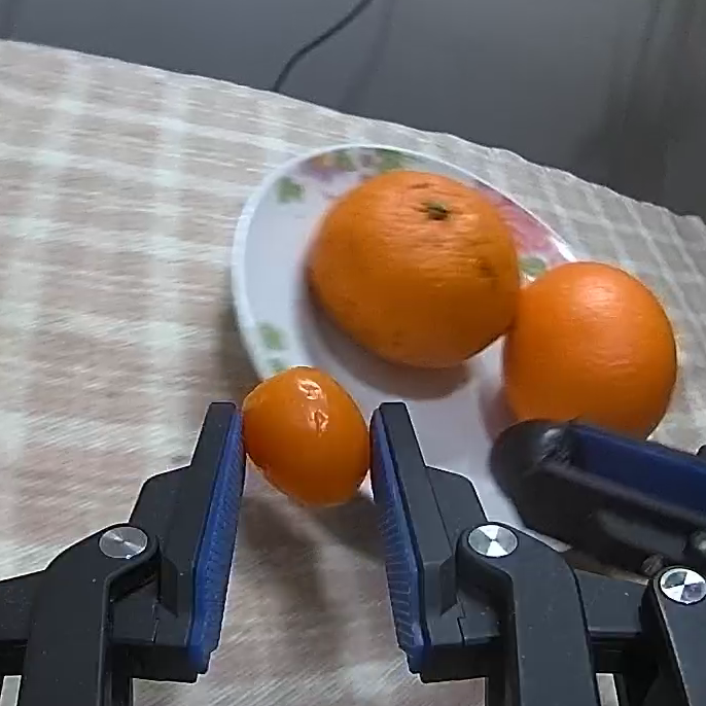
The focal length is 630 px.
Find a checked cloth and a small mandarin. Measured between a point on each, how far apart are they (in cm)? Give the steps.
Checked cloth: pixel (74, 214), depth ≈ 22.0 cm
Small mandarin: pixel (306, 437), depth ≈ 11.5 cm
Gap across the image ≈ 9.8 cm
Depth gap = 22.0 − 11.5 = 10.5 cm
Total distance = √(gap across the image² + depth gap²) = √(9.8² + 10.5²) = 14.4 cm
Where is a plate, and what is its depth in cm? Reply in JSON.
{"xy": [265, 286], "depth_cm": 19.8}
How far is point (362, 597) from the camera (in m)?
0.16
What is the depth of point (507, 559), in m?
0.07
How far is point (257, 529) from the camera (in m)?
0.17
